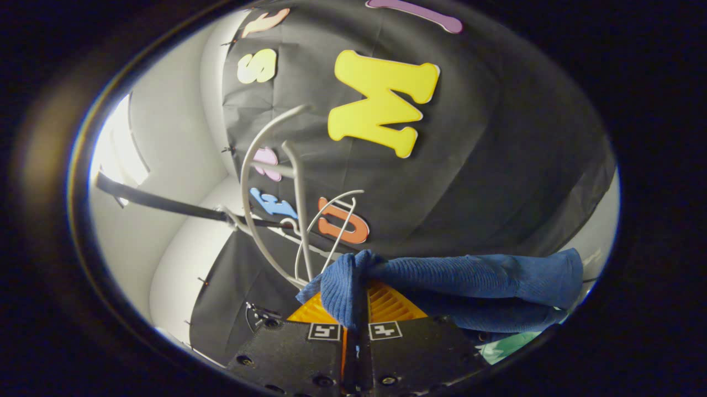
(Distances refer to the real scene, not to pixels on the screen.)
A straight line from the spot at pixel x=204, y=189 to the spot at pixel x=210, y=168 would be 28.3 centimetres long.
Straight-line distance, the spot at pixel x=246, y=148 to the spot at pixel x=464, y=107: 101.7 centimetres.
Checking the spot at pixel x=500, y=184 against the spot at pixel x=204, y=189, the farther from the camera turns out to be the spot at pixel x=204, y=189.
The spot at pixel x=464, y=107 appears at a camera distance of 34.9 centimetres.
